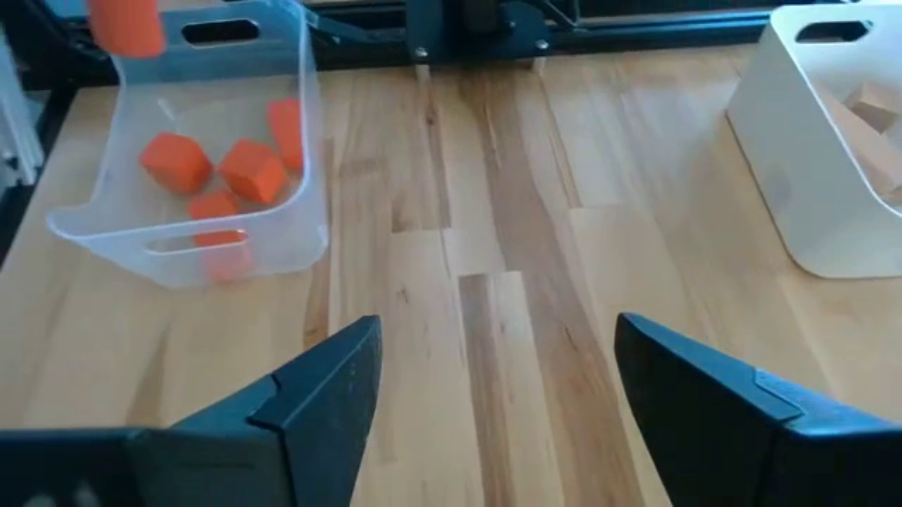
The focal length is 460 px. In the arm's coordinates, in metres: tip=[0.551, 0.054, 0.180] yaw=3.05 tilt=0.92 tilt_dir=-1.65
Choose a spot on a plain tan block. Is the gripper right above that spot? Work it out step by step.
Plain tan block: at (871, 100)
Where the gripper would land: (481, 452)
Offset right in the picture: about 0.318 m
Offset up in the picture: about 0.257 m
Picture right, in the arm's axes = (cos(yaw), sin(yaw)) = (cos(3.05), sin(3.05)) = (-0.996, 0.091)
Picture up, in the arm's axes = (-sin(yaw), cos(yaw)) = (-0.091, -0.996)
Move = offset right * picture right + offset up * picture up = 0.318 * (-0.996, 0.091) + 0.257 * (-0.091, -0.996) = (-0.340, -0.227) m
Goal = tip + move = (0.551, 0.054) + (-0.340, -0.227) = (0.211, -0.173) m
Distance to move = sqrt((-0.340)^2 + (-0.227)^2) = 0.409 m
Lined up (within 0.02 m)? 0.409 >= 0.02, so no
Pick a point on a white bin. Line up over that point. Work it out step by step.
White bin: at (199, 92)
Where the gripper would land: (481, 452)
Offset right in the picture: about -0.240 m
Offset up in the picture: about 0.284 m
Picture right, in the arm's axes = (cos(yaw), sin(yaw)) = (cos(3.05), sin(3.05)) = (-0.996, 0.091)
Picture up, in the arm's axes = (-sin(yaw), cos(yaw)) = (-0.091, -0.996)
Move = offset right * picture right + offset up * picture up = -0.240 * (-0.996, 0.091) + 0.284 * (-0.091, -0.996) = (0.213, -0.305) m
Goal = tip + move = (0.551, 0.054) + (0.213, -0.305) = (0.764, -0.251) m
Distance to move = sqrt(0.213^2 + (-0.305)^2) = 0.372 m
Lined up before the move (within 0.02 m)? 0.372 >= 0.02, so no
